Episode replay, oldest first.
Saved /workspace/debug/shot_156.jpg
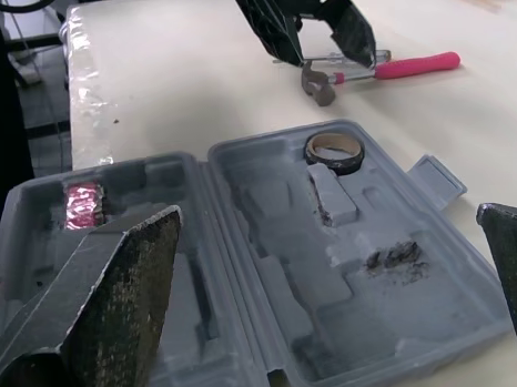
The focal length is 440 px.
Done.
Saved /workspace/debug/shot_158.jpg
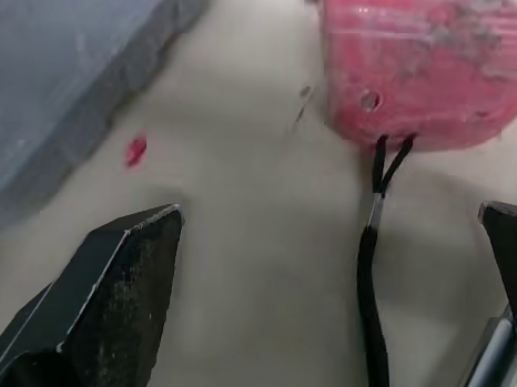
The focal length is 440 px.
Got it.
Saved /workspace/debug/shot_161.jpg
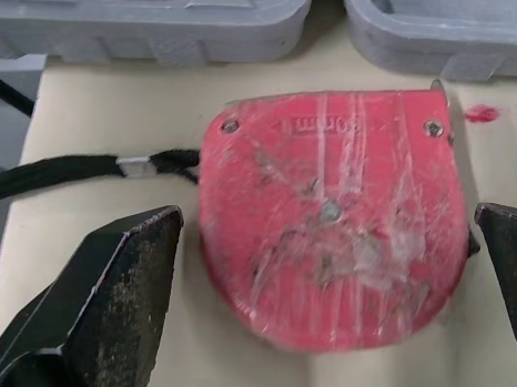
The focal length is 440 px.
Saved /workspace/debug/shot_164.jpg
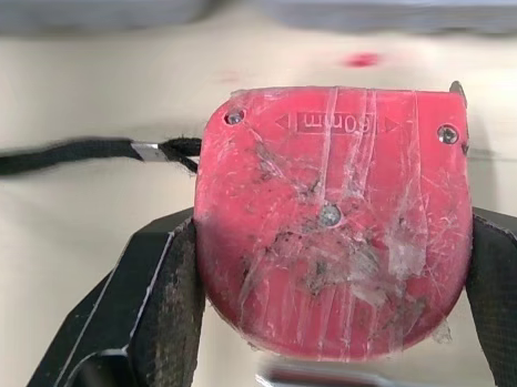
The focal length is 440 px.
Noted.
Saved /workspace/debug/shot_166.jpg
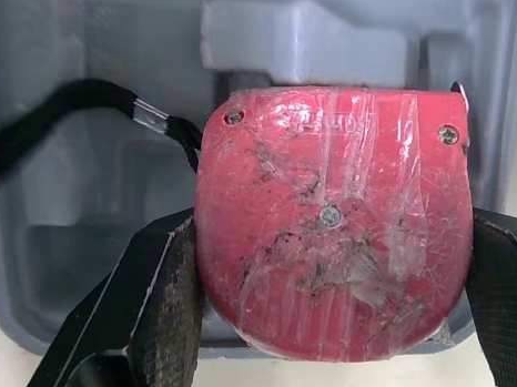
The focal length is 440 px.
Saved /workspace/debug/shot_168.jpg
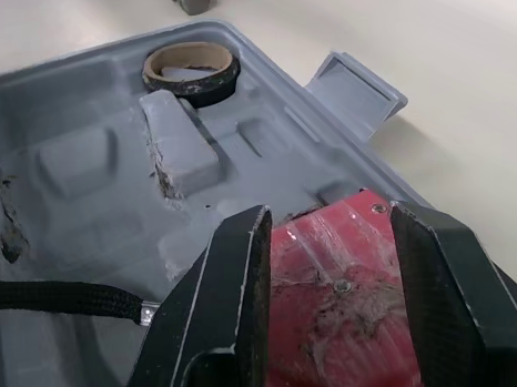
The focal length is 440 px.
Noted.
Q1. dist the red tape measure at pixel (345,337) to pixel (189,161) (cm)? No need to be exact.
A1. Approximately 9 centimeters

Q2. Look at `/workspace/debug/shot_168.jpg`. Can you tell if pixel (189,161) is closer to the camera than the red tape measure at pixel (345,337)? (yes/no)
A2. No

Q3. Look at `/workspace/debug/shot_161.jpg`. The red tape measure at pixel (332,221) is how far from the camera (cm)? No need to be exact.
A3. Approximately 9 centimeters

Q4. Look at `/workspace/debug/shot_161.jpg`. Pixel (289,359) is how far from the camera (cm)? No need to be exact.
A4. Approximately 10 centimeters

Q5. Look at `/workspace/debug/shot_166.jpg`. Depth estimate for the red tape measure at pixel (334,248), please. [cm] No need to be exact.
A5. Approximately 8 centimeters

